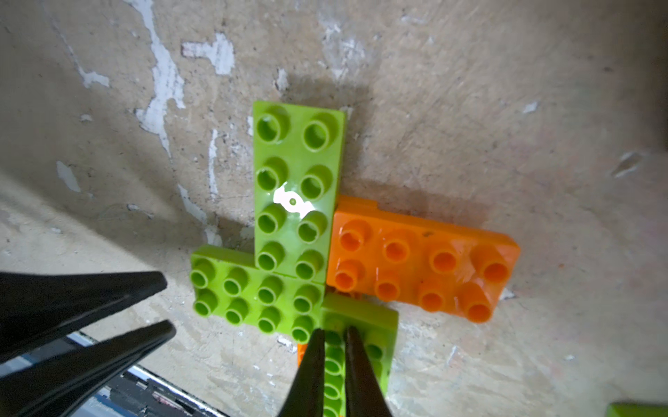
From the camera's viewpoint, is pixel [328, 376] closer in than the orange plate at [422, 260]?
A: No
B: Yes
A
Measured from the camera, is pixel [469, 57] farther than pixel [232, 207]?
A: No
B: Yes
A
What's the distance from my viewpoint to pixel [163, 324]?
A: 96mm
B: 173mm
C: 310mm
A
